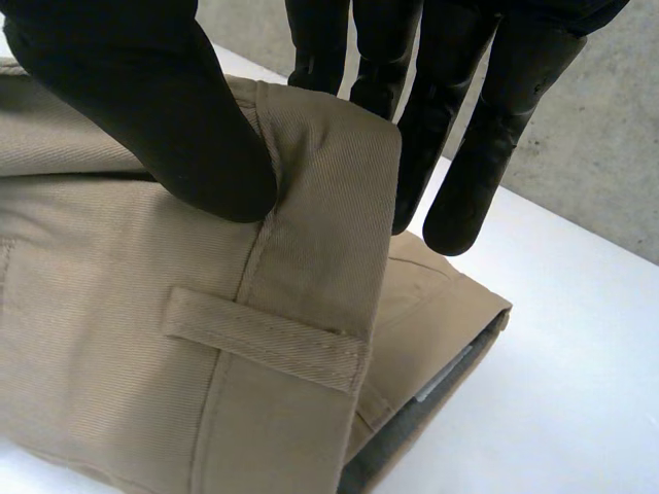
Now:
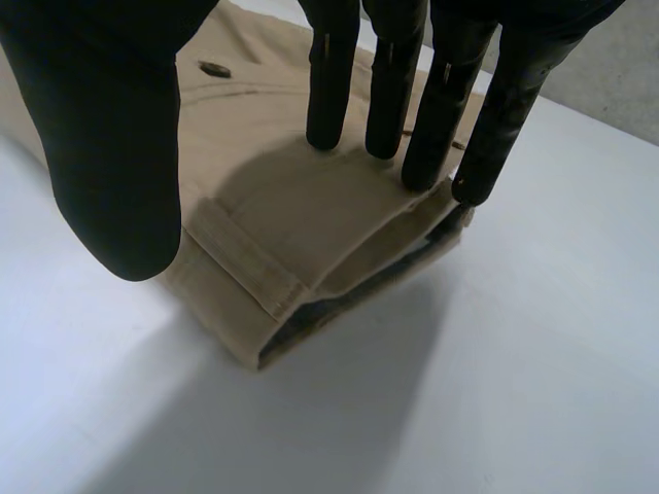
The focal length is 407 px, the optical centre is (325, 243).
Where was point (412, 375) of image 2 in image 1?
out of view
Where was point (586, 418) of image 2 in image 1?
out of view
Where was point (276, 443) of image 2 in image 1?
out of view
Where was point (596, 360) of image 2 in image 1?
out of view
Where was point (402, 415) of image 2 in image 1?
out of view
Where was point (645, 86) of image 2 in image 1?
out of view
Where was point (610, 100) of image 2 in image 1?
[645, 233]
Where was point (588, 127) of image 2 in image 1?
[623, 264]
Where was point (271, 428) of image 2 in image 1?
out of view
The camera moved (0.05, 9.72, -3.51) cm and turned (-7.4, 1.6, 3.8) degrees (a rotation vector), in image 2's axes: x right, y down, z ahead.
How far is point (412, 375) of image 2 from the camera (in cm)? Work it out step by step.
Match in image 1: out of view, so can't triangulate
Depth by eye ≈ 17.1 cm
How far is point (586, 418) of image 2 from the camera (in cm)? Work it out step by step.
Match in image 1: out of view, so can't triangulate
Depth by eye ≈ 17.8 cm
